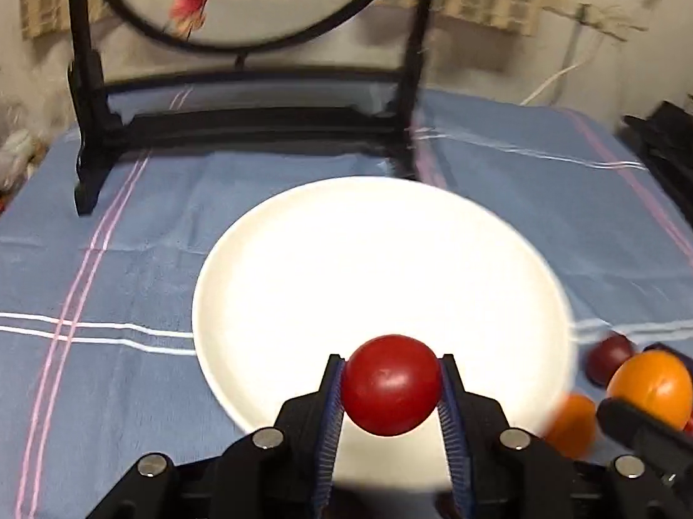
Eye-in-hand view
I'm curious, is the red tomato at (393, 386) narrower than 1 cm? (yes/no) Answer: no
Seen from the camera, does the red tomato at (393, 386) appear closer or farther than the white plate at (330, 265)? Answer: closer
Vertical direction only, in the image: which way is the white plate at (330, 265) from the red tomato at (393, 386), up or down? Answer: up
